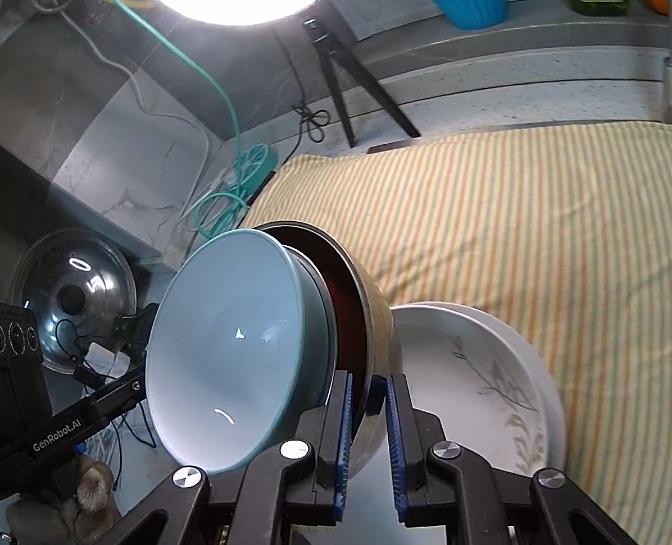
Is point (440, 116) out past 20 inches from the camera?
no
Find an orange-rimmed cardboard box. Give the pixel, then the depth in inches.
I don't see the orange-rimmed cardboard box anywhere in the frame.
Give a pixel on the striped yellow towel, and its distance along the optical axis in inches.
(614, 276), 7 inches
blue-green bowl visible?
yes
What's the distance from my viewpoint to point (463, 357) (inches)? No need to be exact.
8 inches
